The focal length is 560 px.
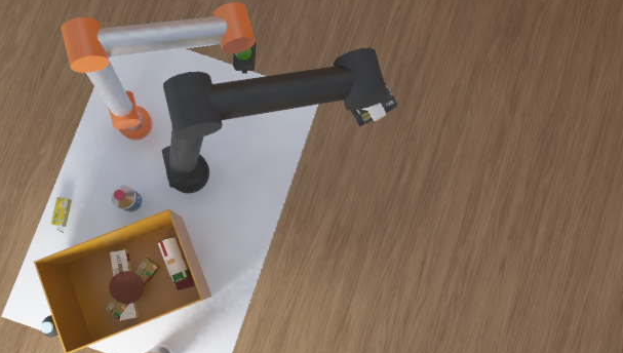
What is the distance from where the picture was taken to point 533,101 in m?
2.529

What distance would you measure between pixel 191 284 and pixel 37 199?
1054 mm

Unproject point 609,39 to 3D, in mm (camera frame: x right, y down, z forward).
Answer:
(1339, -615, 2604)

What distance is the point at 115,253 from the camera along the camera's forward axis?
162.3 cm

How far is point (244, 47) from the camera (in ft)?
4.313

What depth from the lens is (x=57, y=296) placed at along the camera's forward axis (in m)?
1.487

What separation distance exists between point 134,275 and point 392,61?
1.507m

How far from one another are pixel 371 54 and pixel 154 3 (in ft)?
5.216

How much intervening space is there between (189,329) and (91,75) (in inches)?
31.55

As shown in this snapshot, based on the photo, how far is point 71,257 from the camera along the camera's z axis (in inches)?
61.69

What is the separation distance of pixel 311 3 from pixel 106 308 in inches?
63.60

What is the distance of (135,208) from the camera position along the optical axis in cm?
166.0

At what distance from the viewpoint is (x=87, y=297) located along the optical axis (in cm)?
162.9

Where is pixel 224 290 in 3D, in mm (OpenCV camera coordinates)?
(-264, 347, 1663)

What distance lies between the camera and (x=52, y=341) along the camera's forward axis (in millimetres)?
2208

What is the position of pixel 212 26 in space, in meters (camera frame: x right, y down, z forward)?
(-0.220, -0.335, 1.249)

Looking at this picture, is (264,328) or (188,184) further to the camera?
(264,328)

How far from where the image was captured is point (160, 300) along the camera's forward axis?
5.389 feet

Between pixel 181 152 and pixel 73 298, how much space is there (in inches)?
24.61
